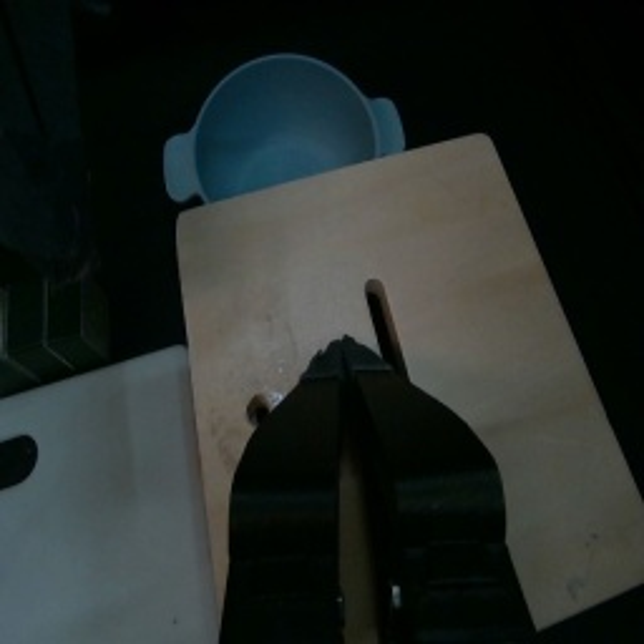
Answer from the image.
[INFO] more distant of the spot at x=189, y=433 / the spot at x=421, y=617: spot at x=189, y=433
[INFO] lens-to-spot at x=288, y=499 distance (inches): 2.8
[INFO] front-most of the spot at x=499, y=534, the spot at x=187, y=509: spot at x=499, y=534
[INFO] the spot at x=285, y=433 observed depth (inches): 3.4
